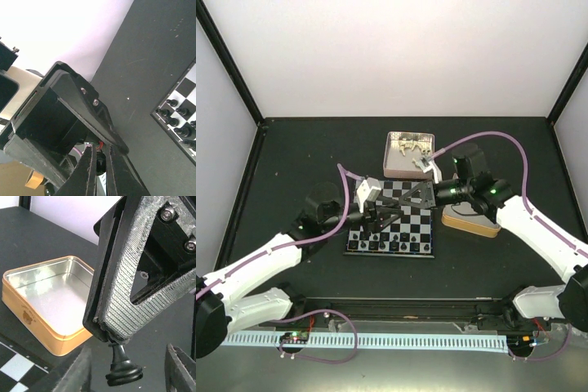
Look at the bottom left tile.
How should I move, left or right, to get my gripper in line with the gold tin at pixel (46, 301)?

Left

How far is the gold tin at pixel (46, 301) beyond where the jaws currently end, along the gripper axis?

Around 29.6 centimeters

